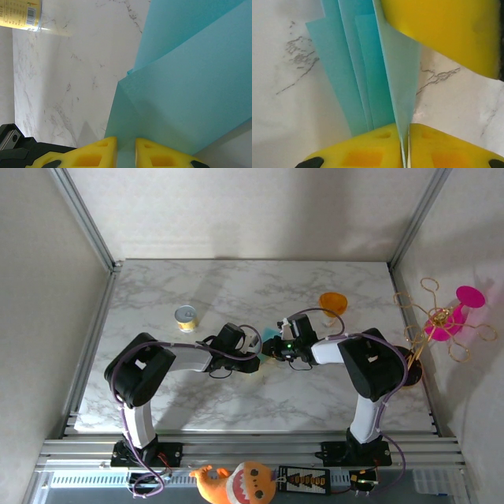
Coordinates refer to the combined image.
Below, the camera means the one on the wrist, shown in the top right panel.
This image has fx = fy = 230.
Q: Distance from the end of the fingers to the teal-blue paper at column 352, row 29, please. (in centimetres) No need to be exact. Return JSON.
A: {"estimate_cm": 5}
